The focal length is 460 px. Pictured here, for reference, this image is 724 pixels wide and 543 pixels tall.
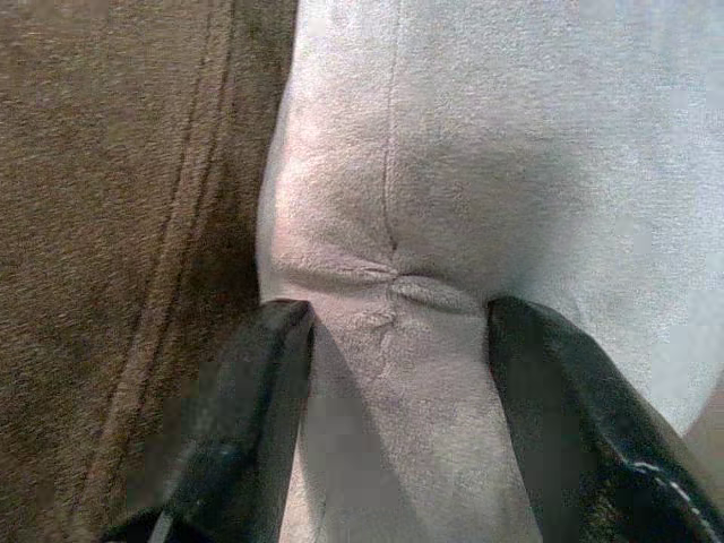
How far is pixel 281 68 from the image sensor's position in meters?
0.11

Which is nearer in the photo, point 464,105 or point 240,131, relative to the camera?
point 464,105

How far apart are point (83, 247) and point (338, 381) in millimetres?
62

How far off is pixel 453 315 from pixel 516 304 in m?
0.01

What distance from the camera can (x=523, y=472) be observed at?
0.09 metres

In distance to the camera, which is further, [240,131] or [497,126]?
[240,131]

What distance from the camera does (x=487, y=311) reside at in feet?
0.33

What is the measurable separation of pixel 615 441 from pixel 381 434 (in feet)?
0.17

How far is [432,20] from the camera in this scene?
0.291 ft

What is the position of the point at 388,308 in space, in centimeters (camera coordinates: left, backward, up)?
(-0.5, -9.9, -0.8)

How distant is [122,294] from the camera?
0.334ft

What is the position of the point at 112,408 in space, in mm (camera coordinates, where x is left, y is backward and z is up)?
(56, -102, -30)

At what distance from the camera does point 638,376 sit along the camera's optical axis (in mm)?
111

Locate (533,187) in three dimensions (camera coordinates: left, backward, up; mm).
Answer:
(-34, -94, 17)

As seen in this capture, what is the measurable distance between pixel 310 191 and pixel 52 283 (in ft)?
0.18

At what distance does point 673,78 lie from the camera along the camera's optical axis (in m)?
0.10

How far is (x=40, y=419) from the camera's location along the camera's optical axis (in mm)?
92

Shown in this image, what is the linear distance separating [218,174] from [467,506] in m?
0.09

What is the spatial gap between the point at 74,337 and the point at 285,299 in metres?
0.04

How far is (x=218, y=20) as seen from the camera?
110 millimetres
